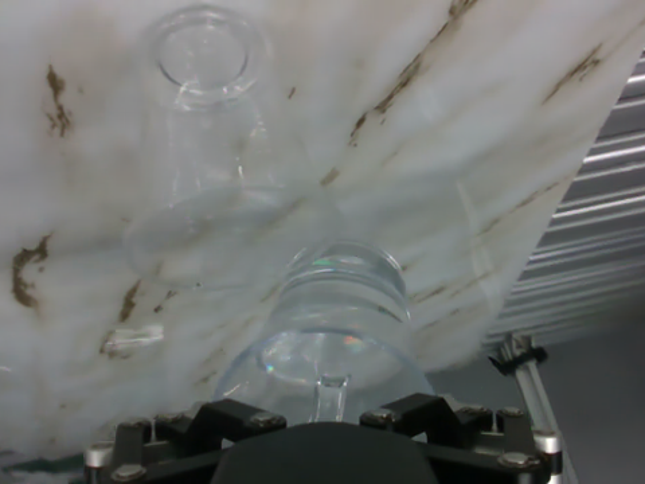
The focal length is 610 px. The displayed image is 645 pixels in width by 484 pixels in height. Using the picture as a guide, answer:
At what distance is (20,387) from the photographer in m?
0.572

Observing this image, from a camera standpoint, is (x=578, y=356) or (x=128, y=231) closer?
(x=128, y=231)

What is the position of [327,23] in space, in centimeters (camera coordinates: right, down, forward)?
(0.2, -9.1, 25.4)

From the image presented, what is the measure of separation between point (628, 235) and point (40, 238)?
0.483m

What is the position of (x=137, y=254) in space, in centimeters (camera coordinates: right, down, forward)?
(-11.8, 0.8, 39.1)

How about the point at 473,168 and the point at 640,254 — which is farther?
the point at 640,254

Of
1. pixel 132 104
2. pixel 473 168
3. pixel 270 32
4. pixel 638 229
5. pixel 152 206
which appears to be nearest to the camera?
pixel 270 32

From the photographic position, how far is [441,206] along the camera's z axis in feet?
1.376

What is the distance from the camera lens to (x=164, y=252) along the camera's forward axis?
394mm

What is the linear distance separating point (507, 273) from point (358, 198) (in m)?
0.245

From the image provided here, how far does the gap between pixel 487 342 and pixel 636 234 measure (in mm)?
286

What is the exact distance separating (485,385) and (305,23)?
2.335 feet

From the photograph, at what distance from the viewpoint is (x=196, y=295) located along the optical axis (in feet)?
1.527

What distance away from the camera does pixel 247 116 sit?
0.966 ft

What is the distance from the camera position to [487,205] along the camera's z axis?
17.00 inches

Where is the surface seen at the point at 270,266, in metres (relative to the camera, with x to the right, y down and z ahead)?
(-0.038, 0.018, 0.448)

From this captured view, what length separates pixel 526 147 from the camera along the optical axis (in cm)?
37.3

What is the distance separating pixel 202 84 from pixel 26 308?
0.248m

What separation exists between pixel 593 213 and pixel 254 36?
0.346 meters

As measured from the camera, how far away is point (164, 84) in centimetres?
26.4

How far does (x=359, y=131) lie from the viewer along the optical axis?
0.323 m

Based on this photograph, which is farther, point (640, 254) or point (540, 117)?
point (640, 254)

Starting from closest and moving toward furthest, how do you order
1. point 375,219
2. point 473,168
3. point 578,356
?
point 473,168
point 375,219
point 578,356
